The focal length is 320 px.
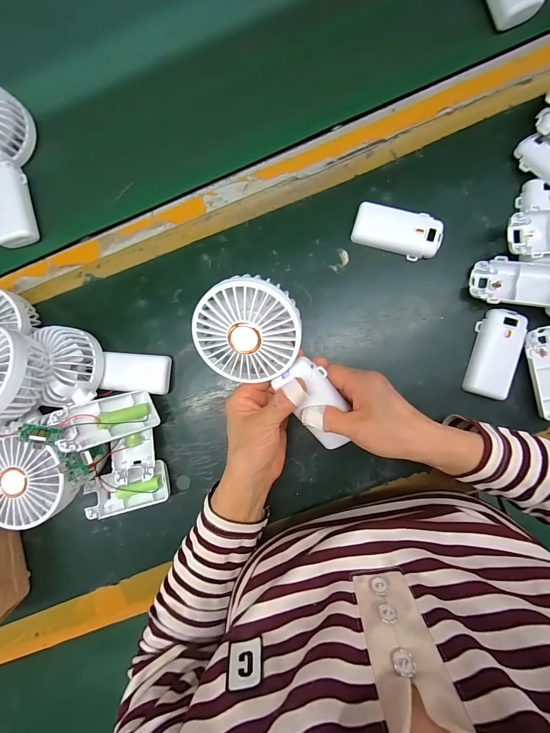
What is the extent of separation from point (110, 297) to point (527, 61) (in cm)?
54.8

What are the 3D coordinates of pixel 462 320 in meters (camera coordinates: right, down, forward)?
(0.208, -0.051, 0.351)

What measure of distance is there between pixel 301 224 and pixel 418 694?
0.392 m

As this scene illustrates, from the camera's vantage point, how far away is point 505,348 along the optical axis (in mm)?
335

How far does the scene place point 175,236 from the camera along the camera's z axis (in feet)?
1.216

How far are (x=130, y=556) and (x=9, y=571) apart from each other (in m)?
0.129

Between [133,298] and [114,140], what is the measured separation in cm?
23.1

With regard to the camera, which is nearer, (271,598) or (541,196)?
(271,598)

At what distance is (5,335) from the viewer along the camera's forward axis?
289 millimetres

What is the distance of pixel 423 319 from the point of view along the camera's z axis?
353mm

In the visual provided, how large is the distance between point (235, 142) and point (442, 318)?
379 millimetres

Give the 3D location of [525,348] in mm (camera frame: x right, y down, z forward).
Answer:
(264, -19, 333)

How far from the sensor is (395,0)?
38.6cm

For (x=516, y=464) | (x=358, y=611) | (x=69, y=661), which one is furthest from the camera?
(x=69, y=661)

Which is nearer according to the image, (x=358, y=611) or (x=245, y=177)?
(x=358, y=611)

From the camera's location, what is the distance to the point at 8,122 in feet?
1.216

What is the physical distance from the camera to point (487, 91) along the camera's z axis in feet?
1.155

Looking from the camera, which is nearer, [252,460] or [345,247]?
[252,460]

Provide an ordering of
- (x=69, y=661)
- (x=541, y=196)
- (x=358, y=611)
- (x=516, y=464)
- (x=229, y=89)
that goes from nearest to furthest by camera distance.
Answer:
(x=358, y=611), (x=516, y=464), (x=541, y=196), (x=229, y=89), (x=69, y=661)

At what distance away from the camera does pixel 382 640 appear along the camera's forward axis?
0.192 metres

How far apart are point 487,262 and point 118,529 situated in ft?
1.696

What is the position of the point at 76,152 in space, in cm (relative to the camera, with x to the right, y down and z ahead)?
(-26.0, -28.0, 41.4)

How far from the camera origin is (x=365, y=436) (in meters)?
0.254
